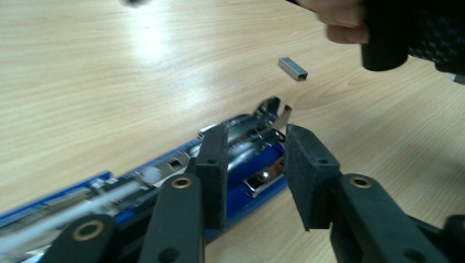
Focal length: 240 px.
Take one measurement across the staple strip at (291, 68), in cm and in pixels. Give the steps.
Physical span ≈ 3.7 cm
Endpoints: (279, 58), (305, 79)
Apparent span = √((305 - 279)² + (79 - 58)²) = 33 px
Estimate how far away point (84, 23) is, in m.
0.286
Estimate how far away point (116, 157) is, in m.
0.148
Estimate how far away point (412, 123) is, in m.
0.211
